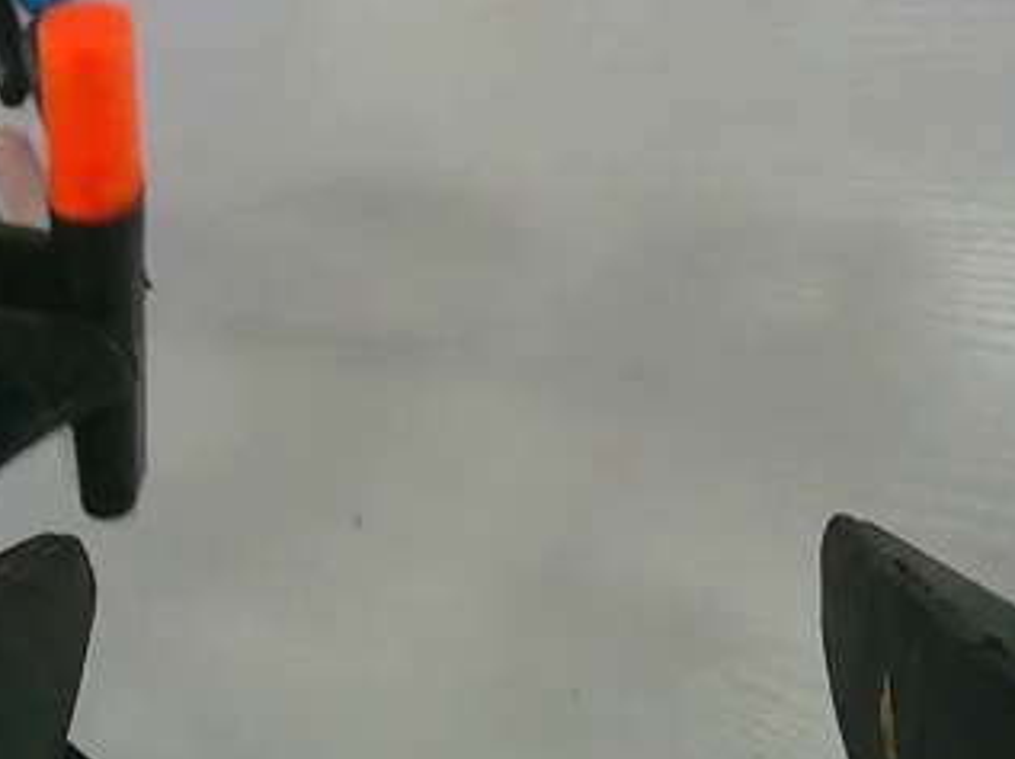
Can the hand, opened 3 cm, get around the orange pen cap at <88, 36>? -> Yes.
